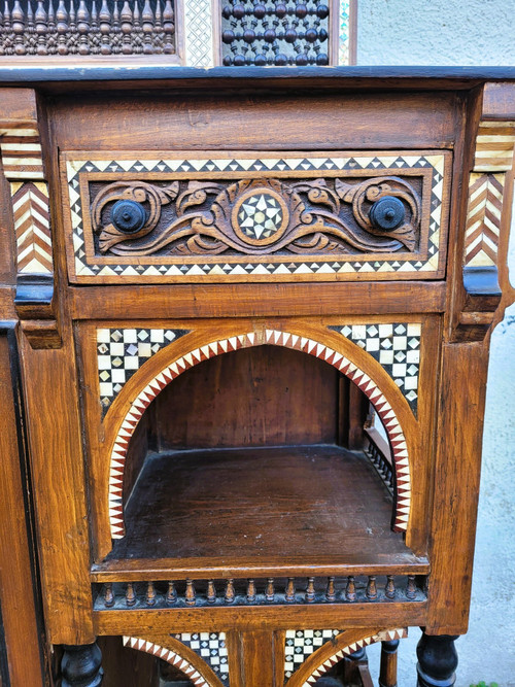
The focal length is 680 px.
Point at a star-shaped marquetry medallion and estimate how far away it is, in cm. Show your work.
Position in the image: (260, 216)
Opposite edges: (247, 242), (272, 191)
Size in the image = sqrt((272 - 247)^2 + (242 - 191)^2) = 57 px
Real size: about 5.1 cm
Depth = focal length * real size / size in the image = 680 * 5.1 / 57 = 60.8 cm
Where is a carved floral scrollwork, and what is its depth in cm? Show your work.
Position in the image: (259, 216)
Opposite edges: (92, 216), (419, 216)
Size in the image = 419 - 92 = 327 px
Real size: about 29.0 cm
Depth = focal length * real size / size in the image = 680 * 29.0 / 327 = 60.3 cm
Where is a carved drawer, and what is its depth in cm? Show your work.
Position in the image: (255, 215)
Opposite edges: (64, 215), (444, 215)
Size in the image = 444 - 64 = 380 px
Real size: about 33.6 cm
Depth = focal length * real size / size in the image = 680 * 33.6 / 380 = 60.1 cm
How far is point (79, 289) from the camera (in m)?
0.607
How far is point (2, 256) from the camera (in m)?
0.607
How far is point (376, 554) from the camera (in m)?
0.669
